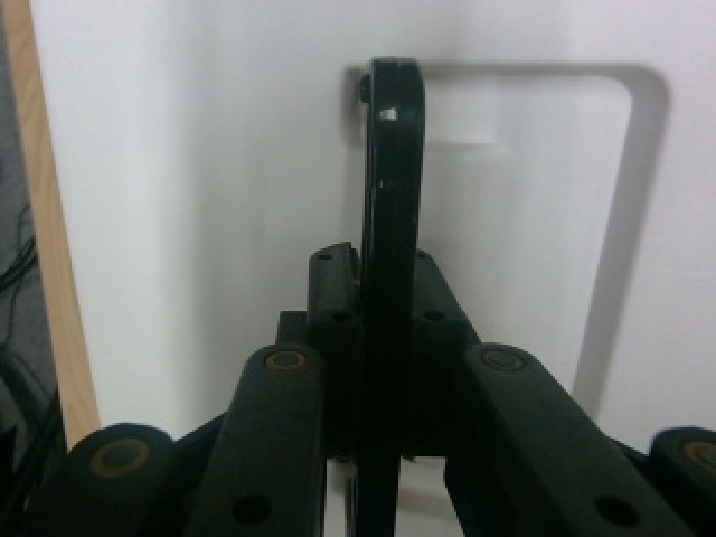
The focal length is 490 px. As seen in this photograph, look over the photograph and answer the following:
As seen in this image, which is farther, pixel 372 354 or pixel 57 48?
pixel 57 48

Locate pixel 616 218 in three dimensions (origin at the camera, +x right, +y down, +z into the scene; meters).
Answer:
(0.141, -0.028, 0.277)

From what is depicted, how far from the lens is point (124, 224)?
382 millimetres

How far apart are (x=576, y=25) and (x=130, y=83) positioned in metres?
0.30

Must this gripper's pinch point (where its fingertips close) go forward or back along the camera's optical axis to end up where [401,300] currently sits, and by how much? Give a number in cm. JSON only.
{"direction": "back", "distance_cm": 3.2}

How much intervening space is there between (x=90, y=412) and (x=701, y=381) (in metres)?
0.48

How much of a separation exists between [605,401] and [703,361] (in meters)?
0.06

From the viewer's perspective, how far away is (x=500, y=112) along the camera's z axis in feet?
0.92

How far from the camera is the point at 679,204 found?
10.55 inches

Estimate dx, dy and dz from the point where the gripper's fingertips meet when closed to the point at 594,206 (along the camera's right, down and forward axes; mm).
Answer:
(130, -42, 165)

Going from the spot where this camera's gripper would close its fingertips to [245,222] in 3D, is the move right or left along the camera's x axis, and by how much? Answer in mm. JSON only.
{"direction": "left", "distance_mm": 83}

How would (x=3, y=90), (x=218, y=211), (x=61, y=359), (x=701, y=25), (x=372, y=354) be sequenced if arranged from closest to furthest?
(x=372, y=354), (x=701, y=25), (x=218, y=211), (x=61, y=359), (x=3, y=90)

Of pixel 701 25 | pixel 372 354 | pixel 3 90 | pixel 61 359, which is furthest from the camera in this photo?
pixel 3 90

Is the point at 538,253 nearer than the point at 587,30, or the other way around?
the point at 587,30

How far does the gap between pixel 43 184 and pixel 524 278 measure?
0.39 metres

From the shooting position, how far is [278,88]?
12.48 inches

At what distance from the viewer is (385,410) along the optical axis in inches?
3.29

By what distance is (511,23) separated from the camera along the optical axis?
0.876ft

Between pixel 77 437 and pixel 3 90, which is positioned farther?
pixel 3 90

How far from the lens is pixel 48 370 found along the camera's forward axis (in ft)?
4.27

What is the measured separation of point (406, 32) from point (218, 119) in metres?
0.14

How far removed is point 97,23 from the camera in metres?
0.35

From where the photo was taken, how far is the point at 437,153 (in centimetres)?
29.5

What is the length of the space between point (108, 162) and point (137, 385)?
0.20 meters

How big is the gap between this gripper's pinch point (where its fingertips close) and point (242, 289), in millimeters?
264

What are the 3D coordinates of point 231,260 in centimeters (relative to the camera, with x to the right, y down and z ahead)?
(-9.5, -0.6, 35.9)

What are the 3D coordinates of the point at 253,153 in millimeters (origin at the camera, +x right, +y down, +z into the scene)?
(-73, -80, 334)
